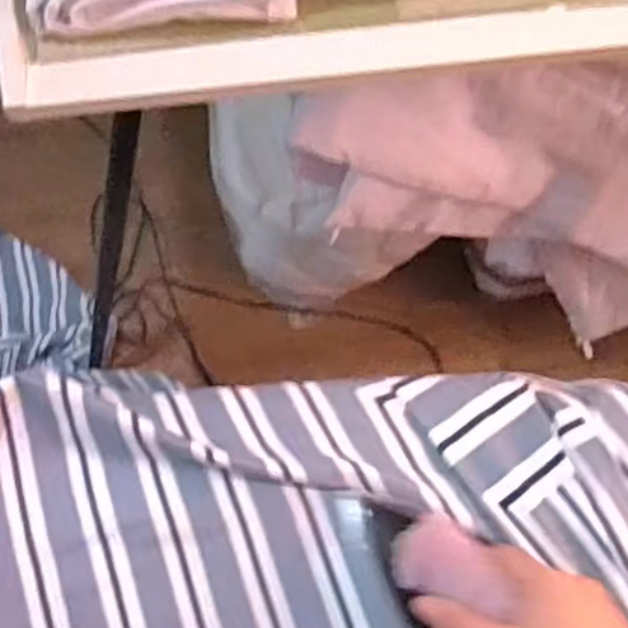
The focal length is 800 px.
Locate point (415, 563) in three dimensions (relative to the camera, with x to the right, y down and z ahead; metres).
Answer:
(0.058, 0.146, 0.476)

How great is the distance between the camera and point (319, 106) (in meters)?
0.850

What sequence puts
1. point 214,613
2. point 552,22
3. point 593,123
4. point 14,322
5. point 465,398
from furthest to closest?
point 14,322 → point 593,123 → point 552,22 → point 465,398 → point 214,613

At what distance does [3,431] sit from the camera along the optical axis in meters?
0.550

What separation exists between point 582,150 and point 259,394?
0.564 metres

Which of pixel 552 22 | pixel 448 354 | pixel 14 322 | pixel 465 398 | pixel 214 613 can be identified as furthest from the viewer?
pixel 448 354

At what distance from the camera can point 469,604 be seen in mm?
452

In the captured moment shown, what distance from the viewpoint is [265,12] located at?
0.648 meters

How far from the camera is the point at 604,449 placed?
60.1cm

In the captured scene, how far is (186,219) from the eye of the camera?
1.441 meters

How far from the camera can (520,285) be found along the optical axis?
48.52 inches

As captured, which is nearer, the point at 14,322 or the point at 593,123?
the point at 593,123

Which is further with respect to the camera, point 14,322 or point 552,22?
point 14,322

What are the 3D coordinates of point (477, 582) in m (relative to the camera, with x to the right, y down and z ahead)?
(0.091, 0.151, 0.459)

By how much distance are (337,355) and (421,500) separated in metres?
0.781

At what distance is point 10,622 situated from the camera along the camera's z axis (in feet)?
1.690

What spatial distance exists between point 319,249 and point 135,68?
24.57 inches

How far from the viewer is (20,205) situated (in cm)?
136.4

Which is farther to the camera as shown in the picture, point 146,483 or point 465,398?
point 465,398

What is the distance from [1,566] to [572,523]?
39.2 cm

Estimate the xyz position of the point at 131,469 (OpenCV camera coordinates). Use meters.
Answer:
(-0.129, 0.109, 0.555)

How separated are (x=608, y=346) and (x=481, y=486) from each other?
0.829m

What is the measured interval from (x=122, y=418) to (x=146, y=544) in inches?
3.46
